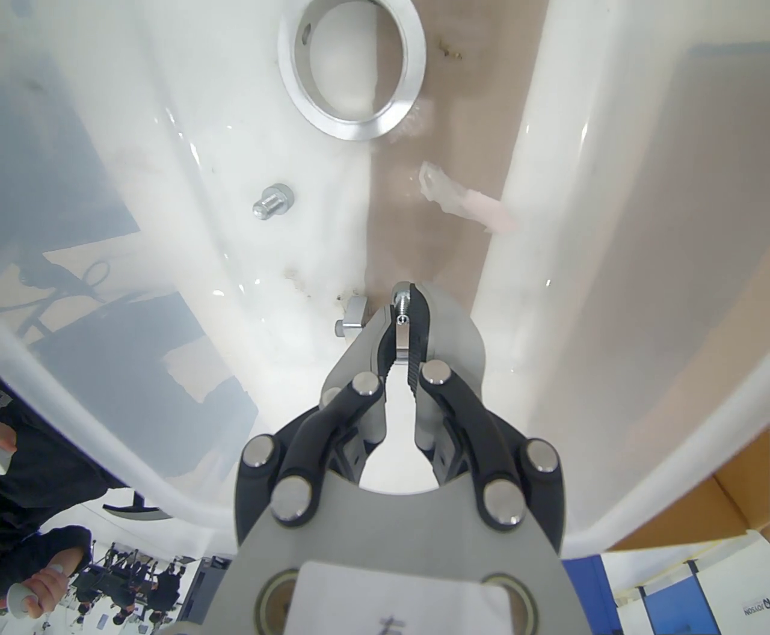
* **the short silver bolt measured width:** 13 millimetres
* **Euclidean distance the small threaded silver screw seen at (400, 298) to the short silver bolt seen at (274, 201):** 70 millimetres
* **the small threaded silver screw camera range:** 124 millimetres
